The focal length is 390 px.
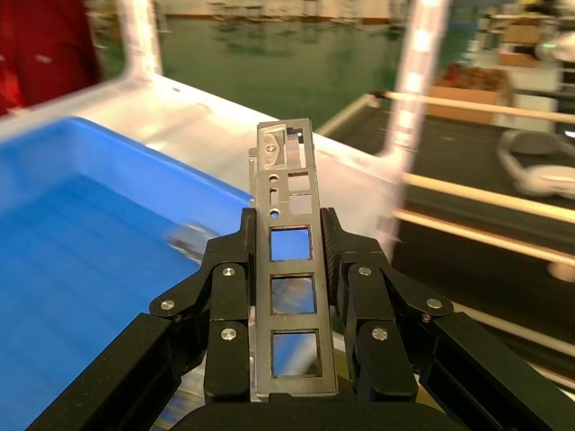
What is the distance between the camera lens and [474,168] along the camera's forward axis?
1187 mm

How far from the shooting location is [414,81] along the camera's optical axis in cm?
51.2

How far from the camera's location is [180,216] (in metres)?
0.447

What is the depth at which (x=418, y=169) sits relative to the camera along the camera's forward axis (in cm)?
115.8

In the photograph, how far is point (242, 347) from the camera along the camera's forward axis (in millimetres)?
91

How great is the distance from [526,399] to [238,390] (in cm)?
5.8

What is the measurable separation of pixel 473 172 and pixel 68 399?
1.237 m

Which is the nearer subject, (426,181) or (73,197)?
(73,197)

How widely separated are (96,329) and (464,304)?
119.6 centimetres

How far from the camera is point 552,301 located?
131.4 centimetres

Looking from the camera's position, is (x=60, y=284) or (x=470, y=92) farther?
(x=470, y=92)

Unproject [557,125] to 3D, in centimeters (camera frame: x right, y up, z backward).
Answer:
(96.3, 32.3, -144.7)

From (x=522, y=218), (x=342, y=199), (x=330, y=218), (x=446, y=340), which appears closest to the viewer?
(x=446, y=340)

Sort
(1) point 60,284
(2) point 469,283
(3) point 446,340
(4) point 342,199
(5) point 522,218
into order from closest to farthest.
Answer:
(3) point 446,340 → (1) point 60,284 → (4) point 342,199 → (5) point 522,218 → (2) point 469,283

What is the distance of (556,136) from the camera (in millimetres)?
1245

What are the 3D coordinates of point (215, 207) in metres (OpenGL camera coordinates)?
(-0.077, 0.008, -0.409)

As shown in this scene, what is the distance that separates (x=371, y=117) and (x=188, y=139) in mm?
1017

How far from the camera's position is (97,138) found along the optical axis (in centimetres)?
45.9

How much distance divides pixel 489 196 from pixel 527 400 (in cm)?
99.5

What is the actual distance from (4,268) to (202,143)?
0.386m

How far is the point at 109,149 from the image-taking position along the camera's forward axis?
45.7 cm

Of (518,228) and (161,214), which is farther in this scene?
(518,228)

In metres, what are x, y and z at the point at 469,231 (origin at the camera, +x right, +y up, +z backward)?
(0.461, -0.040, -1.017)
